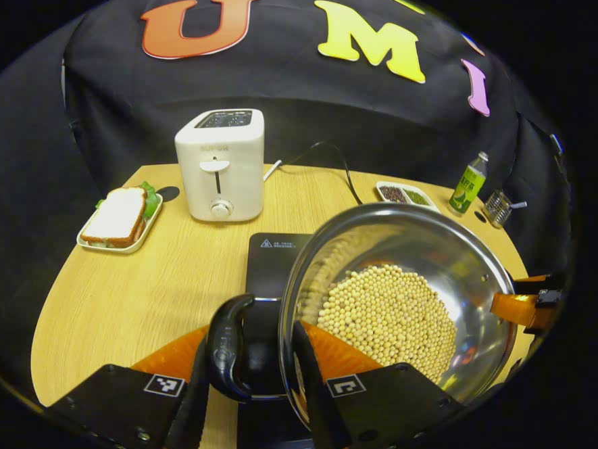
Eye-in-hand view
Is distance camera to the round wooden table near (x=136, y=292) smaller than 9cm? Nope
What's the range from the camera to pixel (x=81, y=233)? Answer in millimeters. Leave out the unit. 203
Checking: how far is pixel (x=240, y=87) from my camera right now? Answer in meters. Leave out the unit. 0.390
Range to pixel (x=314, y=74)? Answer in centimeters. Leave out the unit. 39.6
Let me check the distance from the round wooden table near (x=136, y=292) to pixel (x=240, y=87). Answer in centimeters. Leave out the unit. 50.3
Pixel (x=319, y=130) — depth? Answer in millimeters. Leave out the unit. 511
